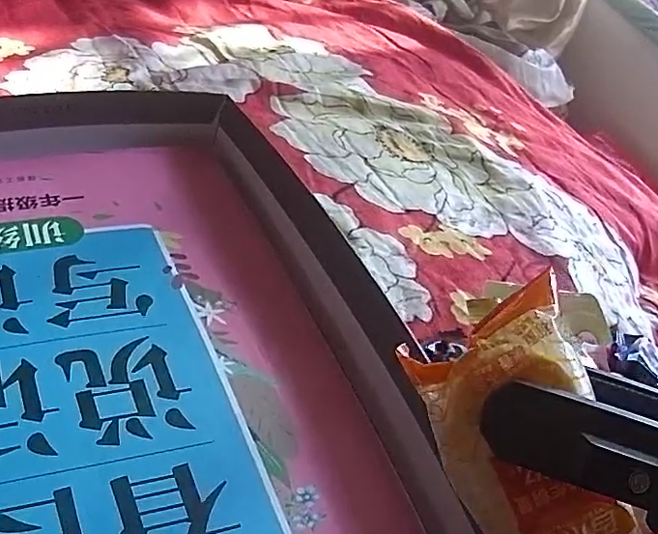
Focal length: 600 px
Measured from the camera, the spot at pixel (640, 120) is 1.602 m away.
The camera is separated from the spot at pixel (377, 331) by 0.223 m.
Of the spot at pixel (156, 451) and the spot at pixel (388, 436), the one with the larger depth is the spot at pixel (388, 436).
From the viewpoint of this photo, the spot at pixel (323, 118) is 0.393 m away.
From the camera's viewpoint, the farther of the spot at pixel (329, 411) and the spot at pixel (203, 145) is the spot at pixel (203, 145).
